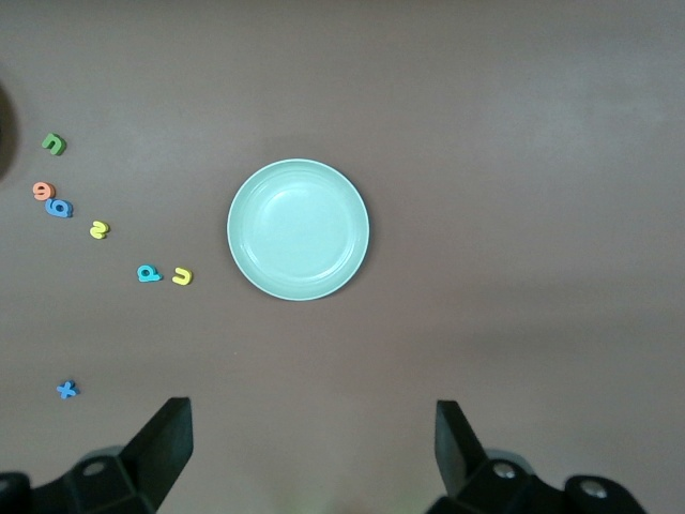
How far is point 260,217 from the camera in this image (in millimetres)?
595

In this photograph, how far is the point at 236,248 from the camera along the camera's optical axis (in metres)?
0.589

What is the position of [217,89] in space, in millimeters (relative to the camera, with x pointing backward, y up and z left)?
(-576, 237, 178)

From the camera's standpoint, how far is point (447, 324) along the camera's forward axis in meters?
0.622

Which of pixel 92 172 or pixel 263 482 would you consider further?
pixel 263 482

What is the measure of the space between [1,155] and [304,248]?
458mm

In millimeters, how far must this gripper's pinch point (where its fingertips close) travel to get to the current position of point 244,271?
450

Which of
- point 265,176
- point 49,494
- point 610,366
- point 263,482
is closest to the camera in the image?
point 49,494

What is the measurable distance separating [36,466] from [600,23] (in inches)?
42.56

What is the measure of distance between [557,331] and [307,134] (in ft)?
1.542

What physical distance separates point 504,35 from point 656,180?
0.981 ft

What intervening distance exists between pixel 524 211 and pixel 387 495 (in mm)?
496

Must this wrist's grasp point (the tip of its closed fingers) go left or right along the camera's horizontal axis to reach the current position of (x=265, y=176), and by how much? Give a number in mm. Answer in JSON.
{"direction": "left", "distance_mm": 99}

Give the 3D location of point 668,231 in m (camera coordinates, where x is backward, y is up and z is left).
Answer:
(-0.597, 0.039, -0.470)

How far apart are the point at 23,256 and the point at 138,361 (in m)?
0.232

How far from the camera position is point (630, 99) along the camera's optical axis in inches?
22.44

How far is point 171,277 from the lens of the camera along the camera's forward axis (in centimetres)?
61.9

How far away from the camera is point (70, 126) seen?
58.6 centimetres

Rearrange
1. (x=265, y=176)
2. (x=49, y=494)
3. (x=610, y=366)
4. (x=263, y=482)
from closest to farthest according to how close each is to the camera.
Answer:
(x=49, y=494) → (x=265, y=176) → (x=610, y=366) → (x=263, y=482)

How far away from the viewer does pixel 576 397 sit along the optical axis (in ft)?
2.088

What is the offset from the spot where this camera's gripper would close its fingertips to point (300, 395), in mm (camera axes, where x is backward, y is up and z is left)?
(-480, -154, 59)

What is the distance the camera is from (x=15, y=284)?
62.4 cm

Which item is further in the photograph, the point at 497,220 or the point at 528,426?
the point at 528,426

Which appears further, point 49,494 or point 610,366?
point 610,366

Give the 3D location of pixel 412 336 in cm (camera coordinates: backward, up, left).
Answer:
(-62.6, -11.8, -10.2)

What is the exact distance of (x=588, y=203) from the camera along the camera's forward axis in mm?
592

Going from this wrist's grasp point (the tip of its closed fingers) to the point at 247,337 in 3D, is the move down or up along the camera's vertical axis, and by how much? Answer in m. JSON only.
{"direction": "down", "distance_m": 0.061}
